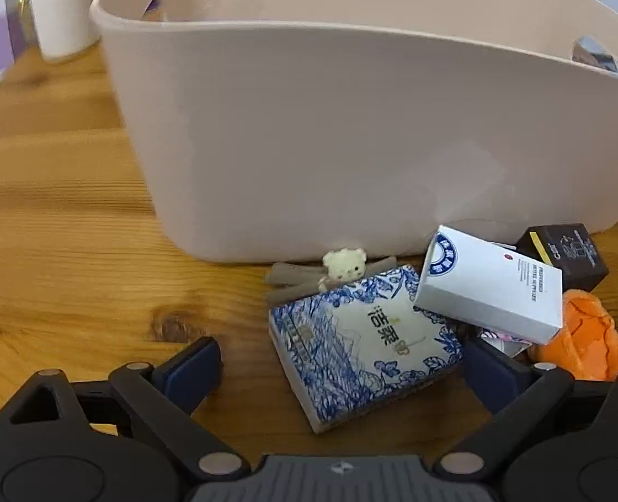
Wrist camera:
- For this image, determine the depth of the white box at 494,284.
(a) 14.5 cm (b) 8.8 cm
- (a)
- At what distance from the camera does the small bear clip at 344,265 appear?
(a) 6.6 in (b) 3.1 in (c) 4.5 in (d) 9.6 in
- (a)
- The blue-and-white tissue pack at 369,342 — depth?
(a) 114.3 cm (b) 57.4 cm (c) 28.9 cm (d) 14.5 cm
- (d)
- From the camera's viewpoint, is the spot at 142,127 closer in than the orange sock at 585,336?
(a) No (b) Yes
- (b)
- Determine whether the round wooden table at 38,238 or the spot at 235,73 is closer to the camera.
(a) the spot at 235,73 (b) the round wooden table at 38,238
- (a)
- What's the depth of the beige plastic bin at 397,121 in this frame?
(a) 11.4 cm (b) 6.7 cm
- (a)
